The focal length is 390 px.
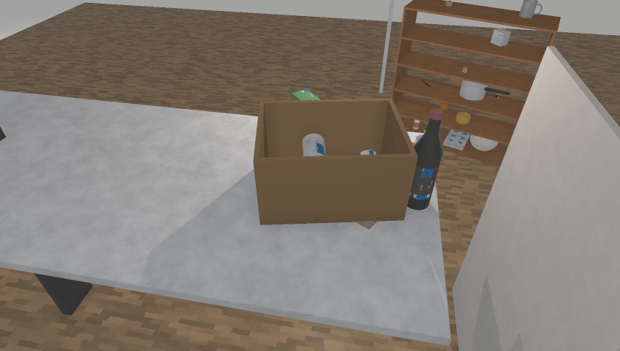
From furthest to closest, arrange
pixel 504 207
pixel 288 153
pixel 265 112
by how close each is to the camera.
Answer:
pixel 504 207 > pixel 288 153 > pixel 265 112

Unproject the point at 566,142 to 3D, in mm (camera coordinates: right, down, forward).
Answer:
(658, -84, 1000)

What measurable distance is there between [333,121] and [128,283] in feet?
2.348

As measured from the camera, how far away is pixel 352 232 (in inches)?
41.41

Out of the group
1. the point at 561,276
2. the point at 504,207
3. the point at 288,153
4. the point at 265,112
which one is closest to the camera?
the point at 561,276

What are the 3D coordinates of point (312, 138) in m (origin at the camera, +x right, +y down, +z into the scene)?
(0.008, -0.111, 1.172)

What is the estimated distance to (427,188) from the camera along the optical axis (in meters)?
1.068

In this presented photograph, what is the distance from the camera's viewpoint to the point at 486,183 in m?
2.616

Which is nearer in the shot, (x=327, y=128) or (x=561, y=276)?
(x=561, y=276)

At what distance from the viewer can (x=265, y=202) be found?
1.020 m

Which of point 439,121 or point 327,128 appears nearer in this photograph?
point 439,121

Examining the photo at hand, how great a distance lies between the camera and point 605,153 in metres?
0.828

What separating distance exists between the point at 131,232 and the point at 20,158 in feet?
1.953

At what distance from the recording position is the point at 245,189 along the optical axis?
1189mm

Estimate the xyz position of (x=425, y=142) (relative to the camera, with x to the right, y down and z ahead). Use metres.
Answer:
(0.295, -0.083, 0.999)

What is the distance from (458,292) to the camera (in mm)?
1842

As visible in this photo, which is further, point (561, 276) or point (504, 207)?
point (504, 207)

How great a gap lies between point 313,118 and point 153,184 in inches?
20.99

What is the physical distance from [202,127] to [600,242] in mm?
1242

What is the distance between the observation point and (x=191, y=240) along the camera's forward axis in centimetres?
102.8

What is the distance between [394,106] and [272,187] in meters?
0.443

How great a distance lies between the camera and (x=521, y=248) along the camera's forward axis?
1.194 meters

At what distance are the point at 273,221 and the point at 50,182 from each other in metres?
0.731
